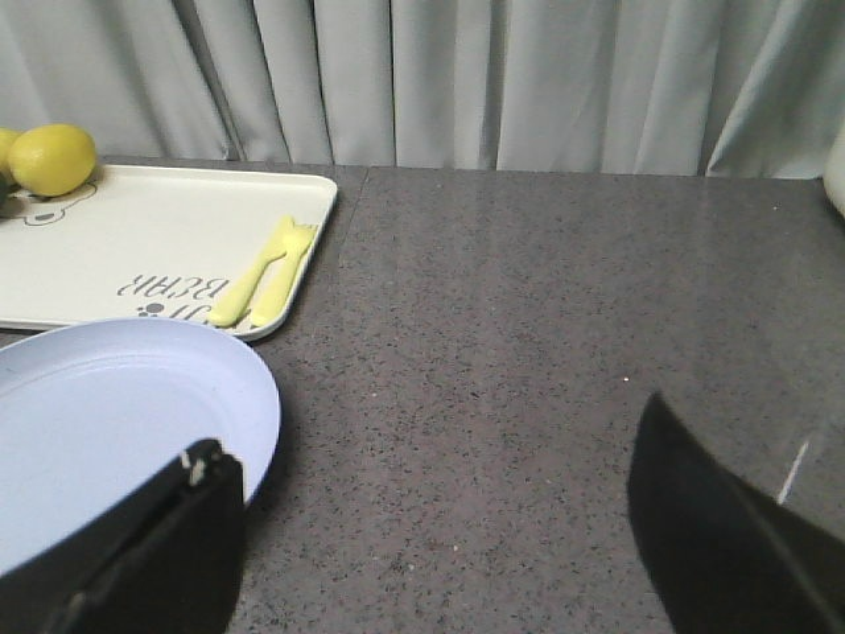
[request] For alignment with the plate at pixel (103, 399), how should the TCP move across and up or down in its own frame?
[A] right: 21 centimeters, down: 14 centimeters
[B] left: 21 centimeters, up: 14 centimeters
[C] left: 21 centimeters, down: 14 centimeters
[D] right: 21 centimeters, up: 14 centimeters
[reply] C
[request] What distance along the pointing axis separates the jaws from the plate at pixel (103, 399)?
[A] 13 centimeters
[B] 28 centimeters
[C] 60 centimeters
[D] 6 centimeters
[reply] B
